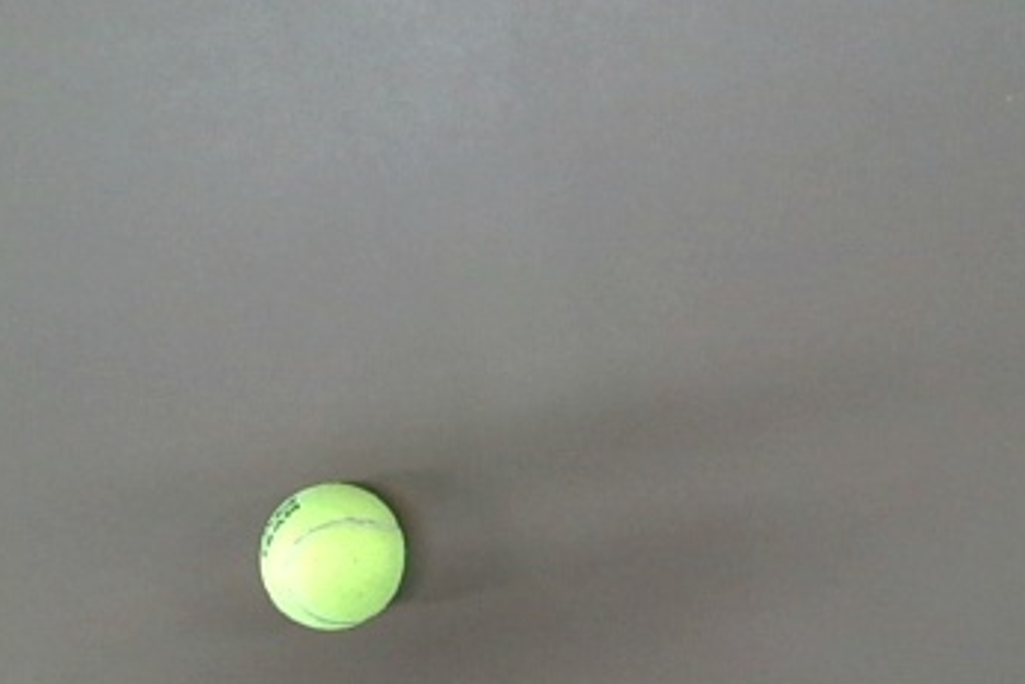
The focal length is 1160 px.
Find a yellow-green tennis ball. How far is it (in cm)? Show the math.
Position in the image: (334, 536)
Endpoints: (332, 486), (332, 628)
Apparent size = 628 - 486 = 142 px
Actual size ≈ 6.3 cm
Depth = focal length × actual size / apparent size = 1160 × 6.3 / 142 = 51.5 cm
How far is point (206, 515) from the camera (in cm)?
56.3
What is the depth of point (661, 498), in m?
0.57
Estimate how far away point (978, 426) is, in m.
0.56
